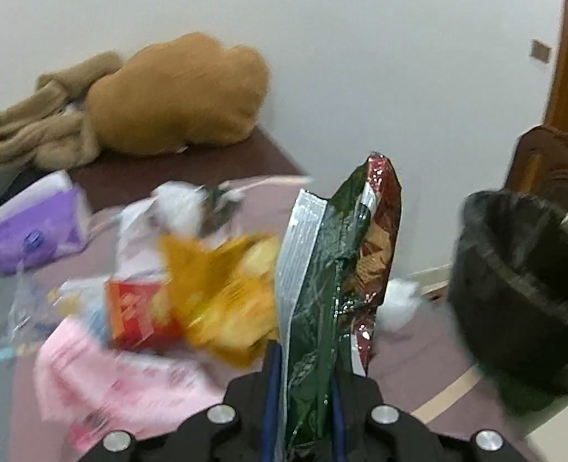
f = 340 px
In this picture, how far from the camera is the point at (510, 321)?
Approximately 0.210 meters.
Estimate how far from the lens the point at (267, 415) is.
The depth is 0.076 meters.
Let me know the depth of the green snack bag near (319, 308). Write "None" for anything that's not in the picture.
The depth is 0.101 meters.
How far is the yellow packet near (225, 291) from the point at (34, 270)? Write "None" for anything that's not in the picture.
About 0.294 meters apart.
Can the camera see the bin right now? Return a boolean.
true
